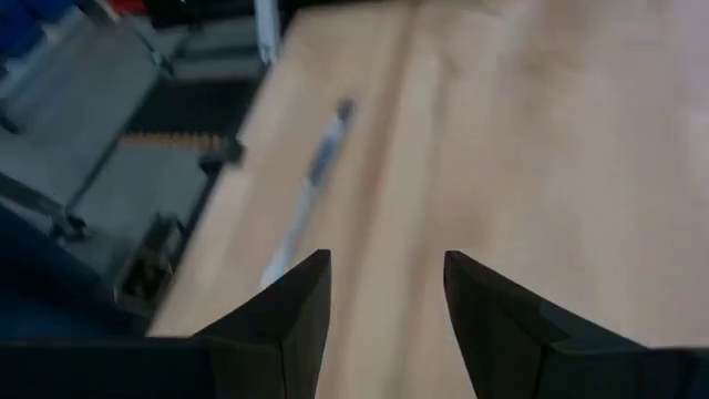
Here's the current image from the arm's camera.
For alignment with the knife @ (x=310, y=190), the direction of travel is left.
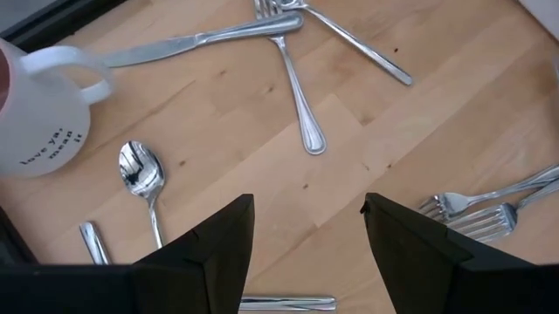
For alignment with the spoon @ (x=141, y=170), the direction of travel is left.
